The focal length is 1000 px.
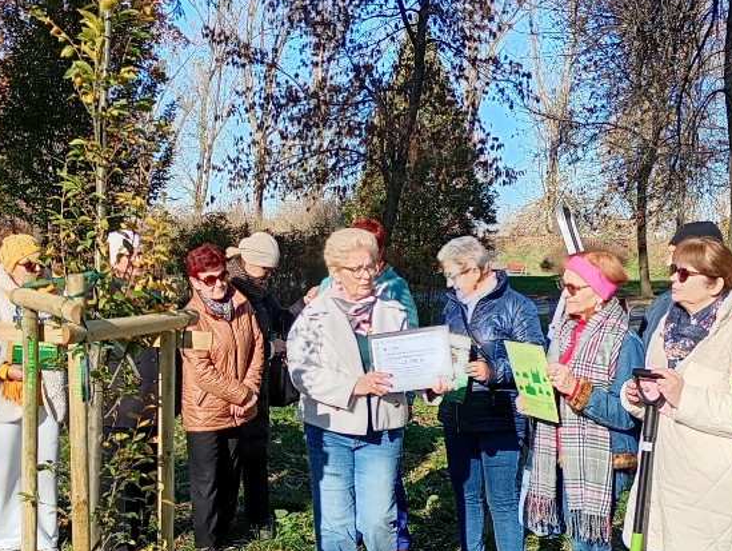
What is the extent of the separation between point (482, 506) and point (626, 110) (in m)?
14.3

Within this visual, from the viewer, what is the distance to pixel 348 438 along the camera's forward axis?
4791 millimetres

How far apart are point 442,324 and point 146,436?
66.0 inches

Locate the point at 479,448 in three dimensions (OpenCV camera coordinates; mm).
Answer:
(645, 992, 5732)

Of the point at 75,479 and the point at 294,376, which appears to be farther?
the point at 294,376

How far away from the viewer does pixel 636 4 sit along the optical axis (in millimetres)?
13652

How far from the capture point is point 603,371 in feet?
15.0

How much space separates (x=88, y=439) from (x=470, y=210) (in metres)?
17.4

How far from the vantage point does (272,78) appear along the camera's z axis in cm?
1884

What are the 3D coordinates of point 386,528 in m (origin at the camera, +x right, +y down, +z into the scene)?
(0.09, 1.22, 4.80)

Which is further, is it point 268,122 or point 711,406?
point 268,122

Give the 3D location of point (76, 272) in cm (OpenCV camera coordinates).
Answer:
(-103, -1, 353)

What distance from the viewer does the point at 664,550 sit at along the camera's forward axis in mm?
4181

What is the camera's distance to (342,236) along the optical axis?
4822mm

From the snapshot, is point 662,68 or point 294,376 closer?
point 294,376

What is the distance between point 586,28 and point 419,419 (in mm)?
7092

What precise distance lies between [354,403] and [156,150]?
157cm

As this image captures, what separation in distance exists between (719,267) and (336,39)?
1489cm

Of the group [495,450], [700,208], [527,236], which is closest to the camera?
[495,450]

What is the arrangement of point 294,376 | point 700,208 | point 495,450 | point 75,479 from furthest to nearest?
point 700,208 > point 495,450 > point 294,376 > point 75,479

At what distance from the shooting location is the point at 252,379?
595cm

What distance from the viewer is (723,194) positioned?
26.3m

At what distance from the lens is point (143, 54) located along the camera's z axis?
368cm
